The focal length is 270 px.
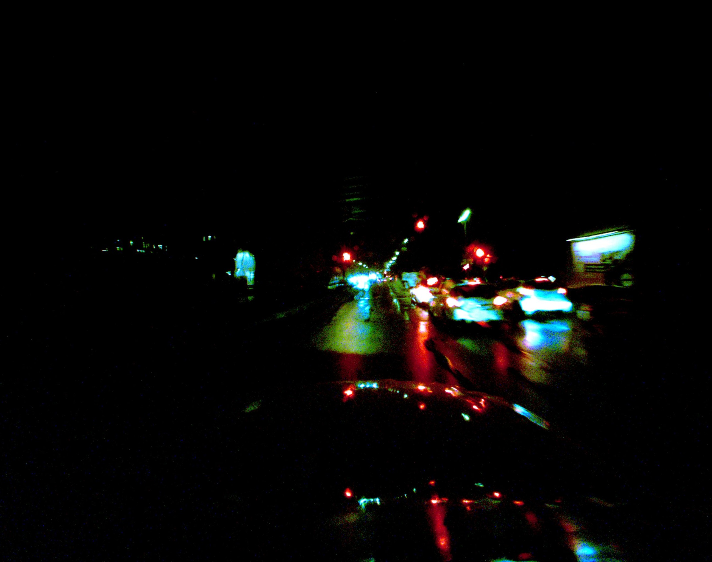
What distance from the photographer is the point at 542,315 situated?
31.3 ft

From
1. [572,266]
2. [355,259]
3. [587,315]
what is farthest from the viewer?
[355,259]

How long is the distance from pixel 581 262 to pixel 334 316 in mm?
14110

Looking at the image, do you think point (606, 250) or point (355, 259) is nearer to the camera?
point (606, 250)

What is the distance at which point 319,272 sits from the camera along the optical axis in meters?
15.8

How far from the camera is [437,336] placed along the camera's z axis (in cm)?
689

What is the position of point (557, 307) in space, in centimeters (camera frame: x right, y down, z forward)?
(699, 99, 946)

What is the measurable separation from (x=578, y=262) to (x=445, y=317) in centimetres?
1199

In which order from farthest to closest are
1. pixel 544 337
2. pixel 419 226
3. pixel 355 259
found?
pixel 355 259, pixel 419 226, pixel 544 337

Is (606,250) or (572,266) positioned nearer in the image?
(606,250)

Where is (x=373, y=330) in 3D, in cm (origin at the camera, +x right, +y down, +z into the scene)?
(35, 144, 758)

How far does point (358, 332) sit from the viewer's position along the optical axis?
738 centimetres

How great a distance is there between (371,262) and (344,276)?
3374 centimetres

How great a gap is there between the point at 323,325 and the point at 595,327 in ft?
23.8

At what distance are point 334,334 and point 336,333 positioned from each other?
0.80ft

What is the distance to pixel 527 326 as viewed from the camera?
7.86 metres

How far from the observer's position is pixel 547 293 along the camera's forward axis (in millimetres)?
9500

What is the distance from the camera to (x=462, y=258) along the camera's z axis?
39.4 metres

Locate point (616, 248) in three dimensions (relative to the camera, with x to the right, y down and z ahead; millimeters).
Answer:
(12126, -1455, 12637)

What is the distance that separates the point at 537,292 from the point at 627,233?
6.74 meters

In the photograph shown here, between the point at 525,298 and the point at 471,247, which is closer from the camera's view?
the point at 525,298

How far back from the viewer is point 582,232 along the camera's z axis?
48.4ft

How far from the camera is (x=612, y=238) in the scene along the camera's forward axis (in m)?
12.8
